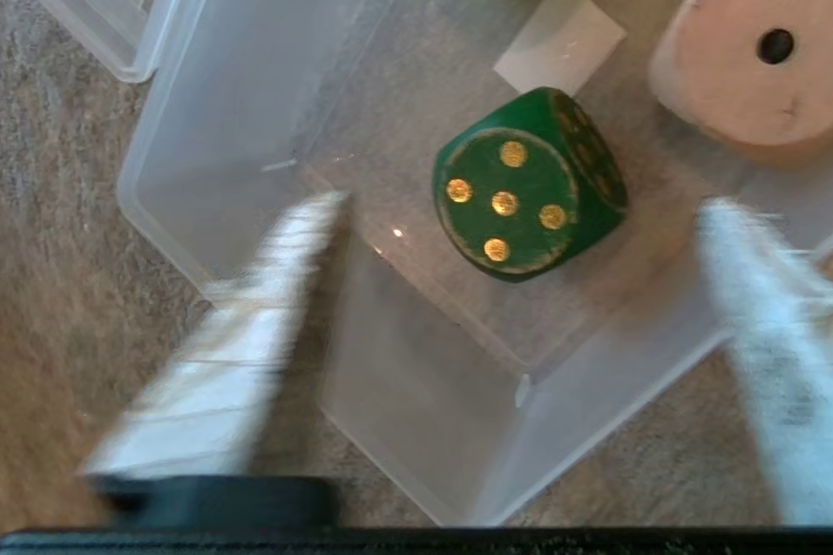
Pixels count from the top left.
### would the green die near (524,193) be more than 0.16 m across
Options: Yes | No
No

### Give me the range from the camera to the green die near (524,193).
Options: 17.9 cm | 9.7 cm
17.9 cm

